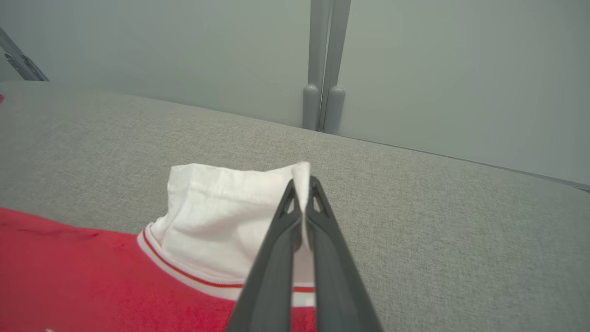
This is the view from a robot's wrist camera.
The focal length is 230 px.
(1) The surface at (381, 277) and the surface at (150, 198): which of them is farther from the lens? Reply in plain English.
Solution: I think the surface at (150, 198).
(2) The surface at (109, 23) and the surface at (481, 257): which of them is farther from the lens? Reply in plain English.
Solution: I think the surface at (109, 23).
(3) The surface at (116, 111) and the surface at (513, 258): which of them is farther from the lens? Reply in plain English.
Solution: I think the surface at (116, 111).
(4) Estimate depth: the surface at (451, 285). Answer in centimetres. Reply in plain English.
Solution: Close to 17.0 cm.
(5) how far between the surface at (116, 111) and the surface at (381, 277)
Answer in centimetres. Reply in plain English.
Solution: Estimated: 36.7 cm.
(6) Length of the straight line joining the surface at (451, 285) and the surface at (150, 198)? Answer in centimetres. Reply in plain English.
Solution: Looks like 26.4 cm.
